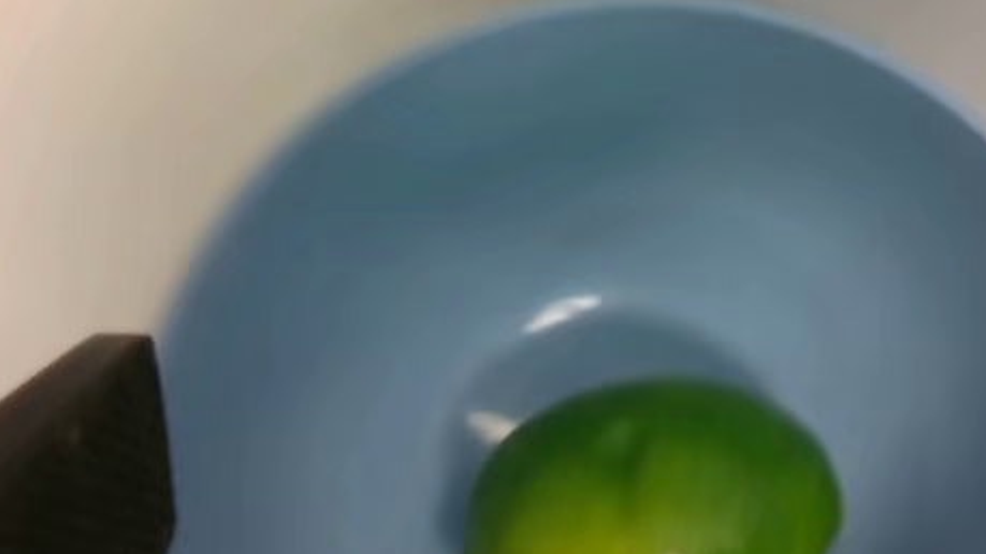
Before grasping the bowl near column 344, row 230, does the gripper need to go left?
Yes

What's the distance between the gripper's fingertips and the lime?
135 mm

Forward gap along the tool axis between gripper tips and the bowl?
166 mm

